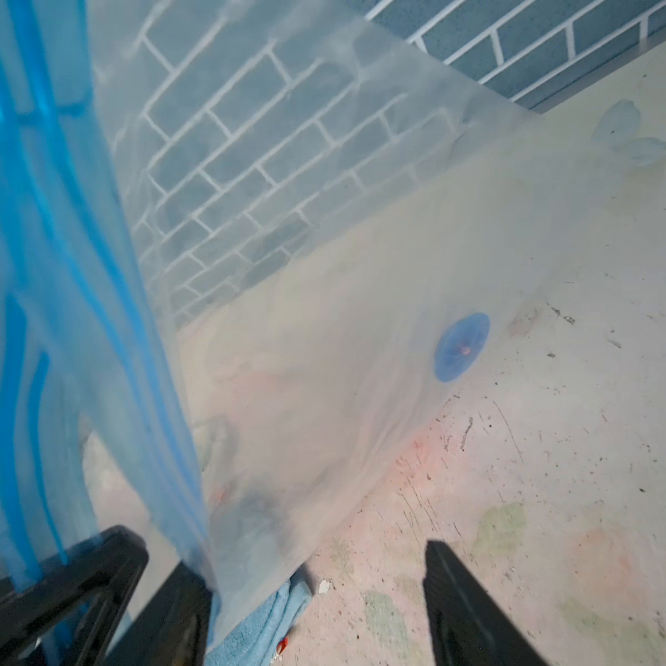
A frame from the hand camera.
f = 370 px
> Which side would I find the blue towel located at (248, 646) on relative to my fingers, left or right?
left
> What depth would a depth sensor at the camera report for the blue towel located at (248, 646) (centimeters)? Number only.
35.2
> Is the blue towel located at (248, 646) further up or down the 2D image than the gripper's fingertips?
down
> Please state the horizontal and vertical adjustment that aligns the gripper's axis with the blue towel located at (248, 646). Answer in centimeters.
left 5.8; down 30.6
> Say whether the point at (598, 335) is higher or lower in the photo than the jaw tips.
higher
